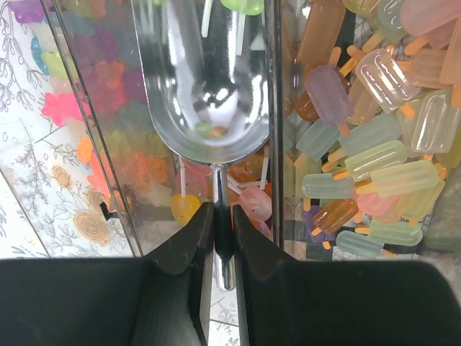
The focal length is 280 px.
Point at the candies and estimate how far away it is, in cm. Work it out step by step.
Location: (374, 151)
Endpoints: (372, 148), (381, 168)
Size in pixels = √((381 - 372)² + (168 - 148)²) = 22 px
Physical size ≈ 1.2 cm
Depth = focal length · physical size / size in pixels = 280 · 1.2 / 22 = 15.3 cm
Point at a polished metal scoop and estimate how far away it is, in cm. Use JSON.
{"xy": [205, 86], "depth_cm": 13.5}
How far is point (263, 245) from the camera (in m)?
0.090
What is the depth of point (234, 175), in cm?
17.9
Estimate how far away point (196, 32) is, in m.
0.126
